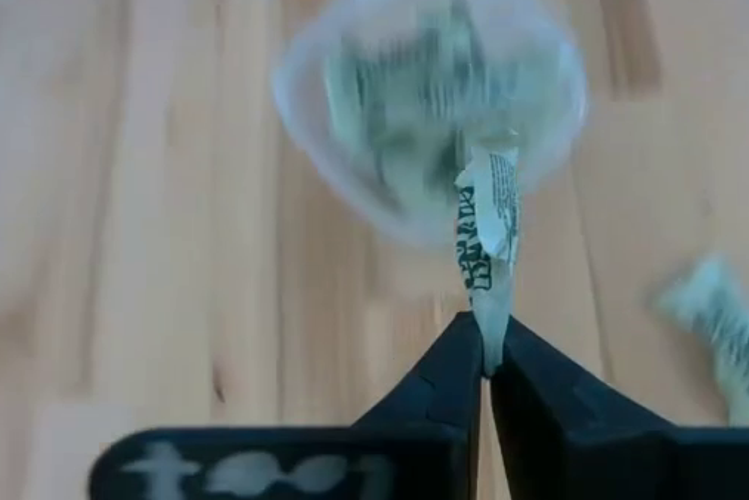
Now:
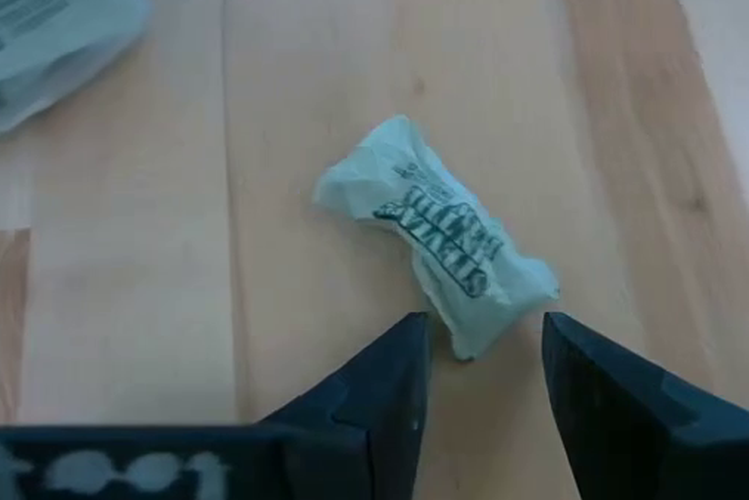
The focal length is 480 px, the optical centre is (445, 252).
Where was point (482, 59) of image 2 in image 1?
[748, 213]
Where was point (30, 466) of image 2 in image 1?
on the gripper
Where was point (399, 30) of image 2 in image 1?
[691, 194]
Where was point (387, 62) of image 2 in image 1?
[686, 217]
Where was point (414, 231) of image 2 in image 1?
[723, 334]
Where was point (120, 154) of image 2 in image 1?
[535, 277]
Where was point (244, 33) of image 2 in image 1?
[595, 198]
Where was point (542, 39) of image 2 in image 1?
out of view
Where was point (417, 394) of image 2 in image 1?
on the gripper
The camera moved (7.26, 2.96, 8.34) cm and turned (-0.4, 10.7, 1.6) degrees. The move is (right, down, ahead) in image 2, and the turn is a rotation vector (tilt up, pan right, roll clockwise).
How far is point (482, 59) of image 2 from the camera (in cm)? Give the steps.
Match in image 1: (748, 213)
Lens distortion: small
Corrected for the turn = (748, 213) rotated by (0.4, -10.7, -1.6) degrees = (634, 207)
Disparity in x = 634 - 482 = 152 px
Pixels from centre = 634 - 445 = 189 px
Depth = (focal length * move right - pixels from centre * move ahead) / disparity = (480 * 7.26 - 189 * 8.34) / 152 = (3484.8 - 1576.26) / 152 = 1908.54 / 152 = 12.6 cm
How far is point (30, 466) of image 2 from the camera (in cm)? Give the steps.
Match in image 1: it moves with the camera, so can't triangulate
Depth ≈ 3.4 cm
